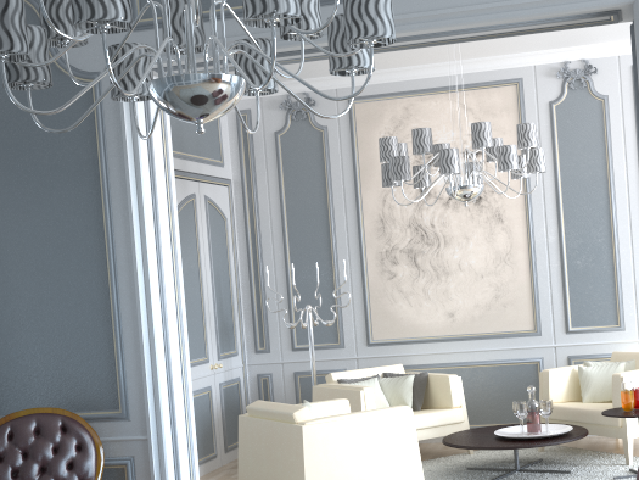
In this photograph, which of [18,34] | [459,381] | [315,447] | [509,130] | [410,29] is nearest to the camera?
[18,34]

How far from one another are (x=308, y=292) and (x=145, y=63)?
523cm

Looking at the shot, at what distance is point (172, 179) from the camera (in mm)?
4810

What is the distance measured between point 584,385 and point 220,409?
101 inches

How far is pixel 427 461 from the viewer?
23.1 ft

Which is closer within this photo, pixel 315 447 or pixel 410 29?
pixel 410 29

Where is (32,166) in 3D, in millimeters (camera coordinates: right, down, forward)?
(-1201, -305, 4670)

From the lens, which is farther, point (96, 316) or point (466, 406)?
point (466, 406)

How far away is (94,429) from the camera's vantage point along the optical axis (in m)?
4.58

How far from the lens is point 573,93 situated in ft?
24.9

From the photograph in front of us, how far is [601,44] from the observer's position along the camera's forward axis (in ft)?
24.4

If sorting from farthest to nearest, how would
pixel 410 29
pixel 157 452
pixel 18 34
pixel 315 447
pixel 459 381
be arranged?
pixel 459 381, pixel 315 447, pixel 157 452, pixel 410 29, pixel 18 34

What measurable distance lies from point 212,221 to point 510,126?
7.38 ft

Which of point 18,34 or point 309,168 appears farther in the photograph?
point 309,168

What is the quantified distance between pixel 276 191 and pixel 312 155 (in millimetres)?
387

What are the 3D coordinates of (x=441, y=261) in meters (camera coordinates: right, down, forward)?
(0.89, 0.15, 7.84)

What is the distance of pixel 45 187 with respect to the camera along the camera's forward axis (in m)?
4.65

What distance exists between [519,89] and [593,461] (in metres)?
2.72

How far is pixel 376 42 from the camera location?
250 centimetres

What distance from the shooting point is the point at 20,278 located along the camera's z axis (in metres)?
4.68

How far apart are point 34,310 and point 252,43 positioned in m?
2.12

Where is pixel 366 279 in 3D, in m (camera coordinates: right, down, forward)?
(0.35, 0.29, 7.99)

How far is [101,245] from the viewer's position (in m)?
4.58
